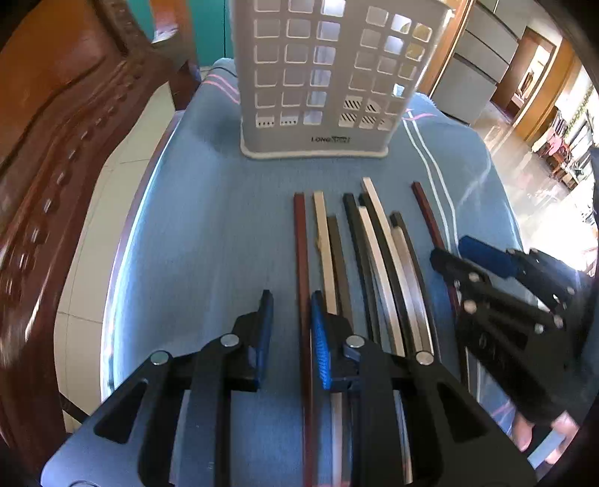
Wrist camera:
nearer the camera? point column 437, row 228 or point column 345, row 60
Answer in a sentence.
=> Between point column 437, row 228 and point column 345, row 60, the one closer to the camera is point column 345, row 60.
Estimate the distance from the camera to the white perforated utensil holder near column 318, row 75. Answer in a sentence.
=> The depth of the white perforated utensil holder near column 318, row 75 is 0.111 metres.
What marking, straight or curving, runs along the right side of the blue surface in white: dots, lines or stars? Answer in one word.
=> Lines
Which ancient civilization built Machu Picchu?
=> Machu Picchu was built by the Inca.
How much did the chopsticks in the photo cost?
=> The photo doesn't show what they cost, so I can't tell.
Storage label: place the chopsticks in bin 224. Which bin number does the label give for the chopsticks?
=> The label gives bin 224 for the chopsticks.
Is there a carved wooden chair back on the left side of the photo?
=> Yes, there is.
